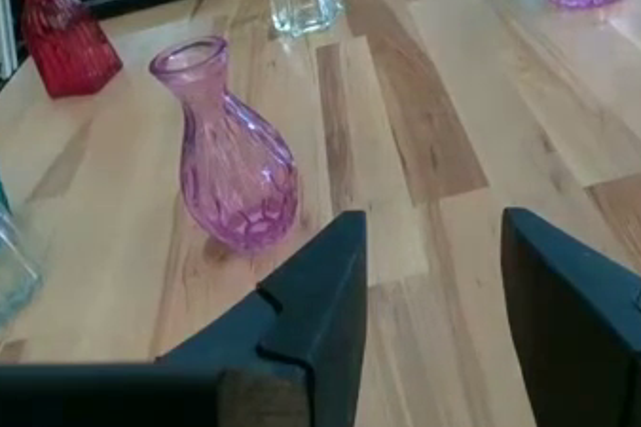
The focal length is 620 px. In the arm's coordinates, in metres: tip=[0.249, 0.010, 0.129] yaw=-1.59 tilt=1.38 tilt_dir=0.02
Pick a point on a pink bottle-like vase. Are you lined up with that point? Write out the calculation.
Pink bottle-like vase: pixel (238, 160)
Going straight down, the gripper lands: below the picture
Error right in the picture ≈ -0.099 m
Error up in the picture ≈ 0.169 m
Picture right, in the arm's axes = (cos(yaw), sin(yaw)) = (cos(-1.59), sin(-1.59)) = (-0.019, -1.000)
Picture up, in the arm's axes = (-sin(yaw), cos(yaw)) = (1.000, -0.019)
Move = error right × picture right + error up × picture up = -0.099 × (-0.019, -1.000) + 0.169 × (1.000, -0.019) = (0.171, 0.096) m
New position = tip + move = (0.249, 0.010) + (0.171, 0.096) = (0.420, 0.106) m
Distance to move = √(0.171² + 0.096²) = 0.196 m
Lined up (within 0.02 m)? 0.196 ≥ 0.02, so no
